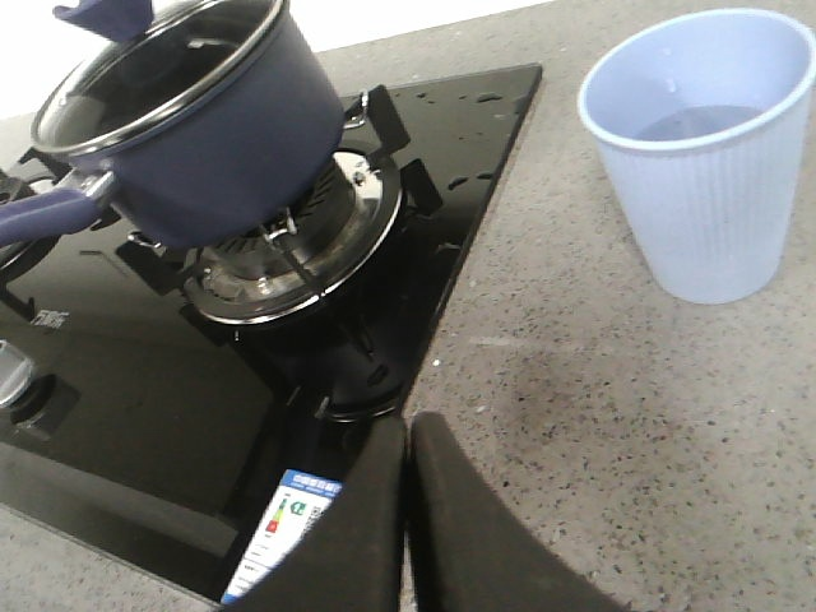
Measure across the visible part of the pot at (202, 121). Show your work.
Physical size ~ 17.9 cm
Edges: (33, 124), (342, 124)
Size in the image = 342 - 33 = 309 px
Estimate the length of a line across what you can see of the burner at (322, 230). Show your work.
Physical size ~ 16.5 cm
Edges: (205, 315), (398, 176)
Size in the image = sqrt((398 - 205)**2 + (315 - 176)**2) = 238 px
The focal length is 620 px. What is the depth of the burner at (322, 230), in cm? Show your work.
Depth = focal length * physical size / size in the image = 620 * 16.5 / 238 = 43.0 cm
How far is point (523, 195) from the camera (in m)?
0.394
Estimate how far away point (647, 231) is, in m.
0.268
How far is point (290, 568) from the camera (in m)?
0.069
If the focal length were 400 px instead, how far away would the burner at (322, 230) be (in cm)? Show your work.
Depth = focal length * physical size / size in the image = 400 * 16.5 / 238 = 27.7 cm
